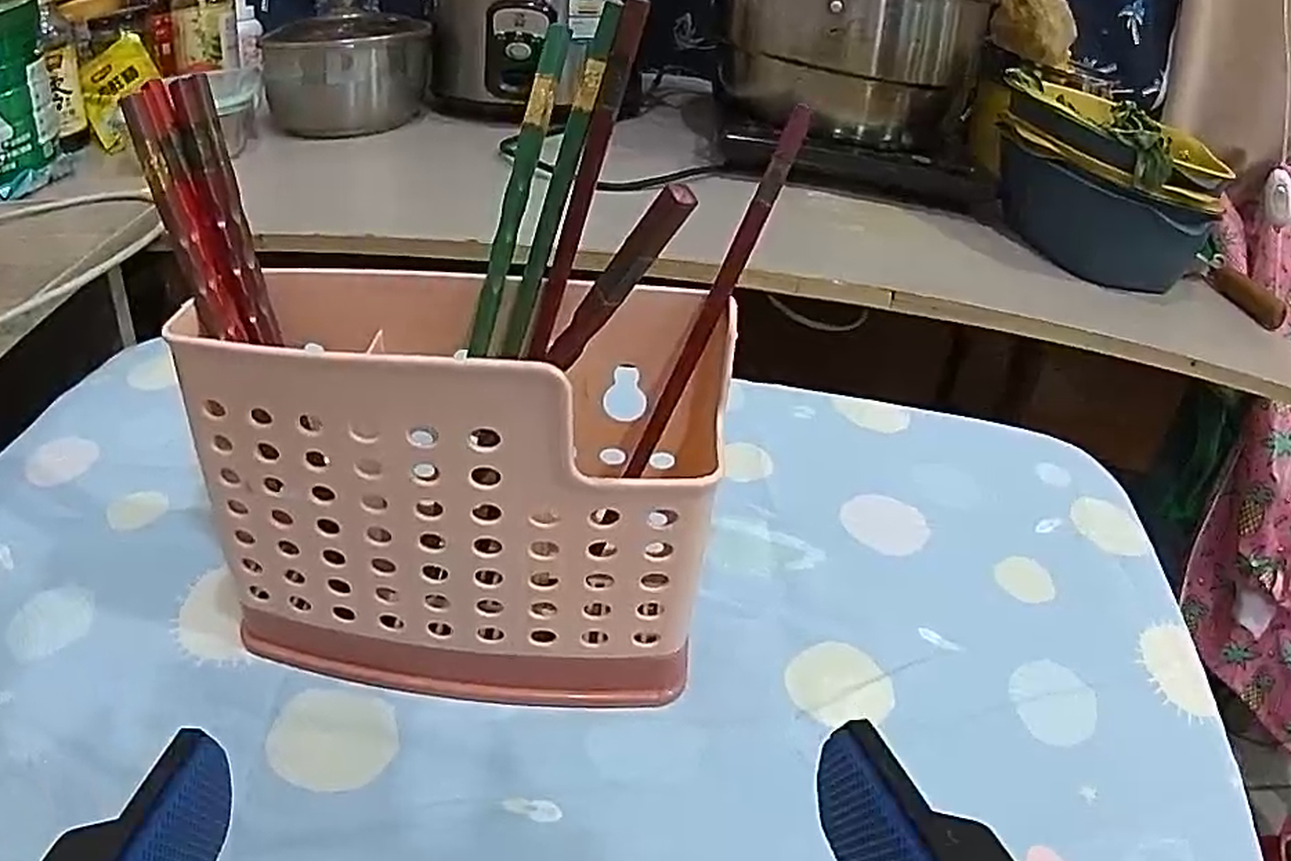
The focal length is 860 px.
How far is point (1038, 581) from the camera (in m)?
0.376
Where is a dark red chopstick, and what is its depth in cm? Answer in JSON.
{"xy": [799, 119], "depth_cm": 25.8}
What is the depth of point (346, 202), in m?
0.661
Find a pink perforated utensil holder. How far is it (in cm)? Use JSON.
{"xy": [423, 518], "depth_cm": 28.1}
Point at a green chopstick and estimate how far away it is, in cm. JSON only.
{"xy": [554, 44], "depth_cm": 26.1}
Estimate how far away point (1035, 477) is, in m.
0.446
